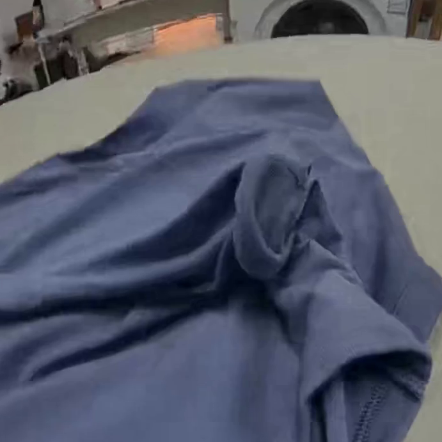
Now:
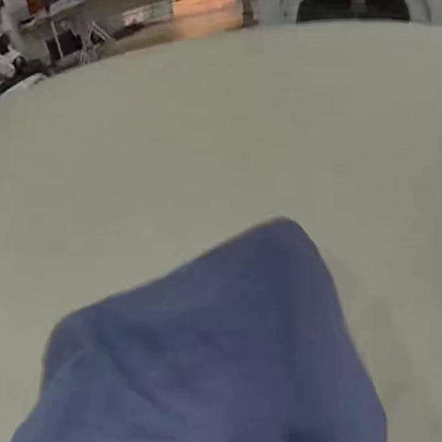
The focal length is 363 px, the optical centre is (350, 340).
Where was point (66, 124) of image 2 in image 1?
[89, 104]
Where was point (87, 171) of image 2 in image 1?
[115, 122]
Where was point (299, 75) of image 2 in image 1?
[269, 67]
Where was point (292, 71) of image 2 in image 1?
[263, 65]
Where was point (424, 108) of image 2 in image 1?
[355, 79]
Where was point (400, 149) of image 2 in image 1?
[333, 97]
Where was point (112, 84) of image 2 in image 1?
[122, 81]
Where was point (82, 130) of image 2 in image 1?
[105, 105]
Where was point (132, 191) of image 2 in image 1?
hidden
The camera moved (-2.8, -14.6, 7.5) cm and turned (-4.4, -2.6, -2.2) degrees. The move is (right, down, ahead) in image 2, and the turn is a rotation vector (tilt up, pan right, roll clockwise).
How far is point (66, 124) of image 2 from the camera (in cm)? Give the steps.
Match in image 1: (89, 104)
Lens distortion: too large to triangulate
Depth by eye ≈ 29.3 cm
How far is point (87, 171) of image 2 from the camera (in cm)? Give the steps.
Match in image 1: (115, 122)
Lens distortion: too large to triangulate
Depth by eye ≈ 23.0 cm
